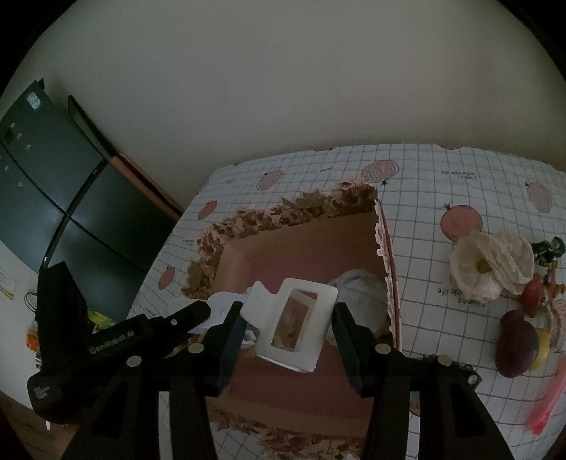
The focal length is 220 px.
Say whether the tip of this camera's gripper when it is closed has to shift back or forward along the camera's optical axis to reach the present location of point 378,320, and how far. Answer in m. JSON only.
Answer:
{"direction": "forward", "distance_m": 0.031}

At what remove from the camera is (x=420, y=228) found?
0.256 m

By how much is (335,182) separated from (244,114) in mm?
343

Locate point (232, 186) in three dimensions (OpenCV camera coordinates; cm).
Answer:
(-15.2, -16.8, 56.5)

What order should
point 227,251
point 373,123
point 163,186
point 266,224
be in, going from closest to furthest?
point 266,224, point 227,251, point 373,123, point 163,186

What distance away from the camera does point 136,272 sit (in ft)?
3.792

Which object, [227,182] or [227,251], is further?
[227,182]

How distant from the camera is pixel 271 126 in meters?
0.515

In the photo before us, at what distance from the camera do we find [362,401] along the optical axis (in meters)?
0.170

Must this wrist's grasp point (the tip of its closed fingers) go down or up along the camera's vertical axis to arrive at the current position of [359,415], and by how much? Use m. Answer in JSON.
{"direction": "down", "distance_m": 0.136}

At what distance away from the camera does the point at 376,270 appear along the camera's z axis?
9.48 inches

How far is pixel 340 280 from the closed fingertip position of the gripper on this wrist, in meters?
0.081

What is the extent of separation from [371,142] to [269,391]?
0.518m

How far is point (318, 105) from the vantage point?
41.1cm

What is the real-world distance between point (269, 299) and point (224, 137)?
650 mm

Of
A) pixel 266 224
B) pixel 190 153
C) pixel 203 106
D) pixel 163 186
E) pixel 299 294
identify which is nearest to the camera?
pixel 299 294

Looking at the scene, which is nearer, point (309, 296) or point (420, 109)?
point (309, 296)

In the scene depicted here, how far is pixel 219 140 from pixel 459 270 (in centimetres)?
72.4

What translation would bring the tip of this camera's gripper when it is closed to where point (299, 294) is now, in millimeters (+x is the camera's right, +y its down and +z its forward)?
(6, -8, -3)

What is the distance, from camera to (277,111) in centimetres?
46.4

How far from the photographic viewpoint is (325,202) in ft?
0.728

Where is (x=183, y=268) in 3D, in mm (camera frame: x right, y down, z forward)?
(-241, 49, 461)

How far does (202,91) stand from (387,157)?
52.8 cm

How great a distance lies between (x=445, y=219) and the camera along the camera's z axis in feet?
0.794

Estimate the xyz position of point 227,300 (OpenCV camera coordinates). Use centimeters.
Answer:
(-5.0, 4.4, 17.2)

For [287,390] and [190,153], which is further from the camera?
[190,153]

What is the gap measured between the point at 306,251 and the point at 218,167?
25.19 inches
